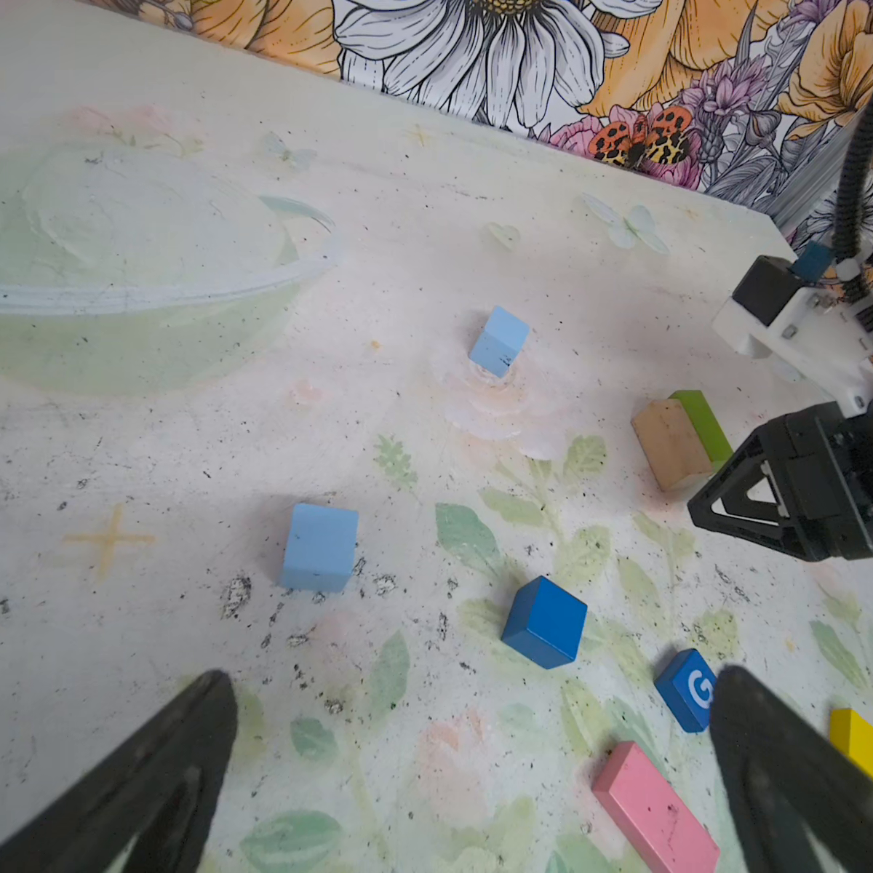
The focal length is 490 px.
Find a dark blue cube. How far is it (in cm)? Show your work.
Location: (545, 626)
Endpoints: (525, 656), (568, 593)
Size in the image = √((568 − 525)² + (656 − 593)²) = 76 px
Real size ≈ 3.8 cm
Distance from the camera = focal length × real size / size in the image = 490 × 3.8 / 76 = 24.5 cm
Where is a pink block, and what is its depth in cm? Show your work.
Location: (636, 795)
Endpoints: (628, 838), (679, 797)
Size in the image = √((679 − 628)² + (838 − 797)²) = 65 px
Real size ≈ 3.2 cm
Distance from the camera = focal length × real size / size in the image = 490 × 3.2 / 65 = 24.1 cm
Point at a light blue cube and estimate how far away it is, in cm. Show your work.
Location: (321, 543)
Endpoints: (286, 544), (354, 554)
Size in the image = √((354 − 286)² + (554 − 544)²) = 69 px
Real size ≈ 3.0 cm
Distance from the camera = focal length × real size / size in the image = 490 × 3.0 / 69 = 21.3 cm
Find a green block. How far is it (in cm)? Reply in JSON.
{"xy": [695, 404], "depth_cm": 39.0}
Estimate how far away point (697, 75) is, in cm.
60.1
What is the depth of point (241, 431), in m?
0.269
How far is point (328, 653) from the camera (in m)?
0.232
